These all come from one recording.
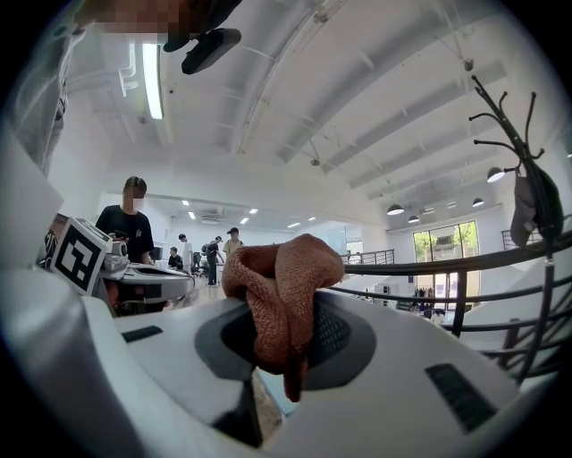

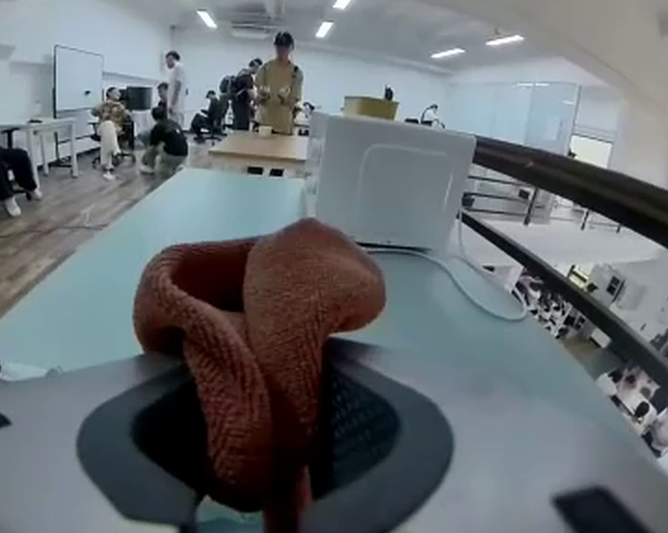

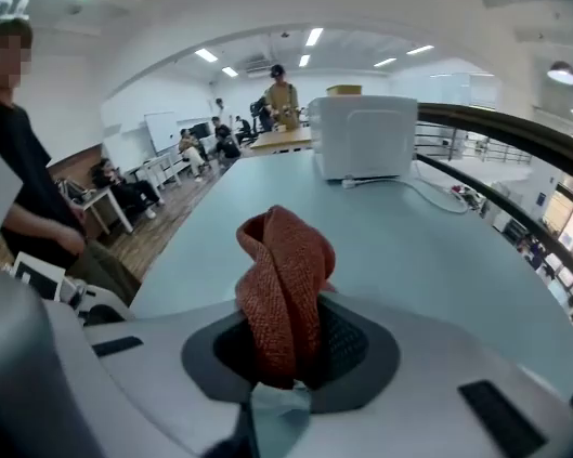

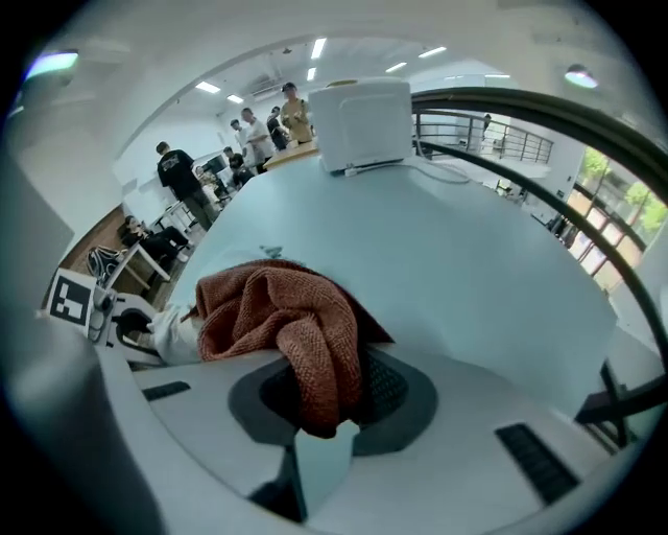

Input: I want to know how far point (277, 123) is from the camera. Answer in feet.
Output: 10 feet
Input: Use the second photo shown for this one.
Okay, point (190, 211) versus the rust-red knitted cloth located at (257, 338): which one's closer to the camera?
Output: the rust-red knitted cloth located at (257, 338)
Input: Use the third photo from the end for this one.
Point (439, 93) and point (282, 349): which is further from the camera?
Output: point (439, 93)
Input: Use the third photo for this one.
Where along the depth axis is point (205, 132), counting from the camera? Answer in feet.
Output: 14 feet
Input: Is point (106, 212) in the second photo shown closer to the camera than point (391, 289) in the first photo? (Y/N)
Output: Y
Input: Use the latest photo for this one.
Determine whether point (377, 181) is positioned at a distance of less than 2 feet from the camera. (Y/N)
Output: Y
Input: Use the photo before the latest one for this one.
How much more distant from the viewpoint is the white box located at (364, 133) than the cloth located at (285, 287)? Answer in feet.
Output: 1 foot
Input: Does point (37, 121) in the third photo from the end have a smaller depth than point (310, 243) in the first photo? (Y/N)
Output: N
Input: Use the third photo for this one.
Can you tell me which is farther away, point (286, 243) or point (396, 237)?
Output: point (396, 237)
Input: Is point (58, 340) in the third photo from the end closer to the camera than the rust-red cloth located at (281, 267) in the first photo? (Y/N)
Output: N
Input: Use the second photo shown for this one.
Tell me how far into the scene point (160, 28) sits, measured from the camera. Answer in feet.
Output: 13 feet
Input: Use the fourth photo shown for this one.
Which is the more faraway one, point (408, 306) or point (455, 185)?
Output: point (455, 185)
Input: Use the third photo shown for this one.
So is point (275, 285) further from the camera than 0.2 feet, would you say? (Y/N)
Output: Y
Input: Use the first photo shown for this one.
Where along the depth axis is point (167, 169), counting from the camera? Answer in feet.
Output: 7 feet
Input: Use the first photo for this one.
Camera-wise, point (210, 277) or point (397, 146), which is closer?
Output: point (397, 146)
